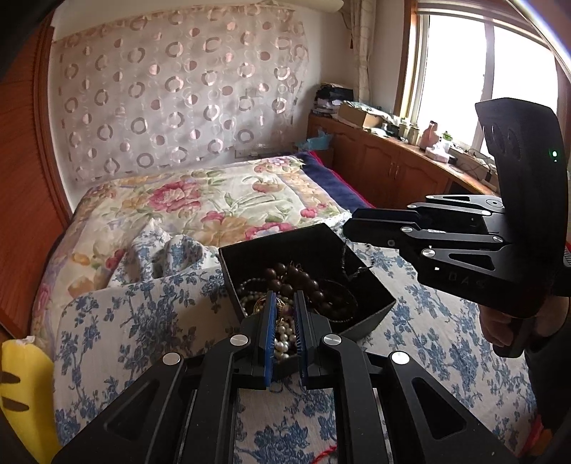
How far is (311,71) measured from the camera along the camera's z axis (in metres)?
1.63

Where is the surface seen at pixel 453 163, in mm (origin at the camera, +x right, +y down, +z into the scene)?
(1178, -557, 1135)

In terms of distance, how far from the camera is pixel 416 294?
25.3 cm

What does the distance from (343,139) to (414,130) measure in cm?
61.3

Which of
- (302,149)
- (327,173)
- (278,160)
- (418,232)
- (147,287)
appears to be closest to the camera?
(418,232)

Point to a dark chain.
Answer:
[347,266]

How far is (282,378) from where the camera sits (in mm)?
168

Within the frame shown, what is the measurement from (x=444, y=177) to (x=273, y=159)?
1.06 metres

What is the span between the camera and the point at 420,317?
8.86 inches

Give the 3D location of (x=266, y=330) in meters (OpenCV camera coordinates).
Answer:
(-0.008, 0.036, 0.086)

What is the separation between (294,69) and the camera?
1555mm

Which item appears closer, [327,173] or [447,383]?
[447,383]

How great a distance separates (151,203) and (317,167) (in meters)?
0.95

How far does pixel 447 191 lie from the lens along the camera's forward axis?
1.00 metres

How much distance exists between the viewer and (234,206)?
0.90 meters

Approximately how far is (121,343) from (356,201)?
103.3 cm

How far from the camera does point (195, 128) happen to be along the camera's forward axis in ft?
5.20

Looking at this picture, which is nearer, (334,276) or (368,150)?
(334,276)
